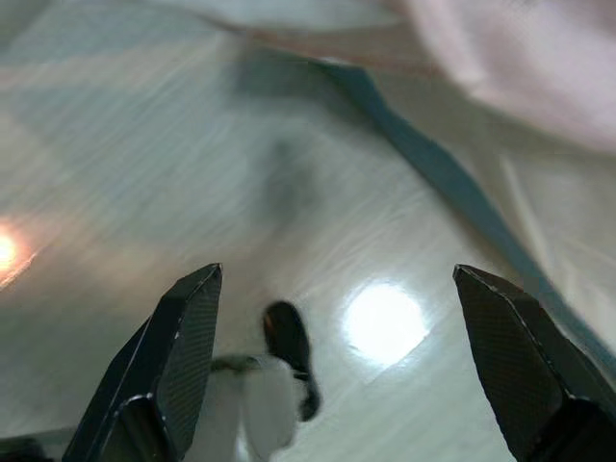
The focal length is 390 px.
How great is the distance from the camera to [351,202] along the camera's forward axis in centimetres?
66.6

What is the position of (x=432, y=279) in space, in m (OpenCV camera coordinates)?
(0.213, 0.090, 0.648)

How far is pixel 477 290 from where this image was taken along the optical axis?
95 millimetres

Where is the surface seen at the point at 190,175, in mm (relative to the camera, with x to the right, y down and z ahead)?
(-204, -88, 699)

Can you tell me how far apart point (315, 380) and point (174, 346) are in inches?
24.35

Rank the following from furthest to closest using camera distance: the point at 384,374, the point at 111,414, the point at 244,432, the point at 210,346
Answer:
the point at 384,374 → the point at 244,432 → the point at 210,346 → the point at 111,414

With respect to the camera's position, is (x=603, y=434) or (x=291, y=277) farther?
(x=291, y=277)

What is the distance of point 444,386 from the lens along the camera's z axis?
0.639 metres

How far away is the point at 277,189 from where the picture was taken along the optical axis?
2.234ft

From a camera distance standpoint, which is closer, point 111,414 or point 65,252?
point 111,414

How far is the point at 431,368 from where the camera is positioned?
64.2 centimetres

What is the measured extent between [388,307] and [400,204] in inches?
6.84

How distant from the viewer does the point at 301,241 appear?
66.9cm

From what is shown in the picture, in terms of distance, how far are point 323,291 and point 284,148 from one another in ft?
0.837

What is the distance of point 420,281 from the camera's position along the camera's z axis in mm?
650

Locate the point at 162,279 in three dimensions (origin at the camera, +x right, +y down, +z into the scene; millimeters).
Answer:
(-253, 97, 697)

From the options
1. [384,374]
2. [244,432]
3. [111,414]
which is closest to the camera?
[111,414]

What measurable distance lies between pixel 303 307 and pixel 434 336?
0.726 feet

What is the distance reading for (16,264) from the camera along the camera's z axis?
28.67 inches

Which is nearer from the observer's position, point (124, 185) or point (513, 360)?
point (513, 360)

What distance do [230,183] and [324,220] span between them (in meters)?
0.179

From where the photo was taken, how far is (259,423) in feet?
0.888

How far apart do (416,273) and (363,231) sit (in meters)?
0.113
